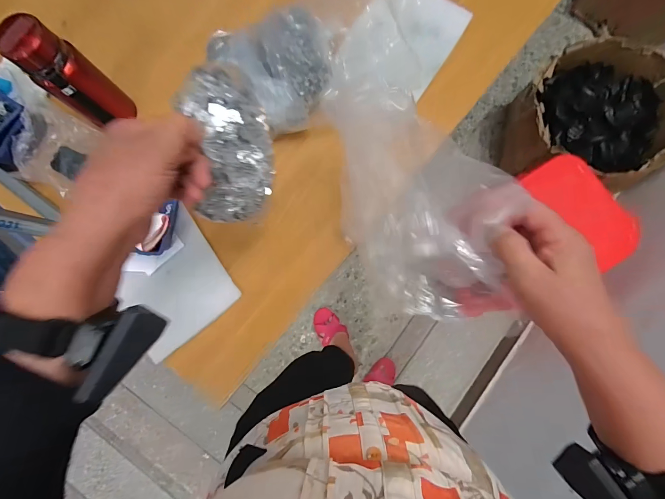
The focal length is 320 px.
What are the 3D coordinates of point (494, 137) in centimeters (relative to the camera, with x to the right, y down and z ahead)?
(72.7, -50.3, 148.0)

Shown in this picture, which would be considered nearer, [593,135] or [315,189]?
[315,189]

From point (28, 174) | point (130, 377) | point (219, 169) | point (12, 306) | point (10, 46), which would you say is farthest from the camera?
point (130, 377)

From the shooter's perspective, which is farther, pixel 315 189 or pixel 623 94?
pixel 623 94

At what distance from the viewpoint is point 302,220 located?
60.5 cm

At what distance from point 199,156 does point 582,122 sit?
1351 mm

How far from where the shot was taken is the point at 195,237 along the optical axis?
62.6cm

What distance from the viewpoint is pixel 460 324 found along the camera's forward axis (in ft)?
4.248

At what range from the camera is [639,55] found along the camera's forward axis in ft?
3.667

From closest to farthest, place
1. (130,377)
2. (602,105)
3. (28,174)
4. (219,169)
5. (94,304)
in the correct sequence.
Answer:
(94,304) < (219,169) < (28,174) < (602,105) < (130,377)

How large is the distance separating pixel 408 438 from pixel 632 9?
6.353 ft

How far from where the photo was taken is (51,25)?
67.7 centimetres

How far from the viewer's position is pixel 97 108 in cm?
57.1

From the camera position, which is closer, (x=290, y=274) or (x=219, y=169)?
(x=219, y=169)

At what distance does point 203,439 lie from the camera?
1205 mm

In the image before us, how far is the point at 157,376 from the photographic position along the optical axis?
137.7cm

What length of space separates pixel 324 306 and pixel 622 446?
3.615 feet

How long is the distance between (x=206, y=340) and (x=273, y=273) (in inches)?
6.92

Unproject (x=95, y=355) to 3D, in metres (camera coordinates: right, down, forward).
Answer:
(-0.168, 0.075, 0.221)

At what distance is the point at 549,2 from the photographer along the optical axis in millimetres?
644

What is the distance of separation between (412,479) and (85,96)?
0.720m

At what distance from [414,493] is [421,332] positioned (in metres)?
1.151

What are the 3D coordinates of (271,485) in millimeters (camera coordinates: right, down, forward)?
(-43, 166, 220)
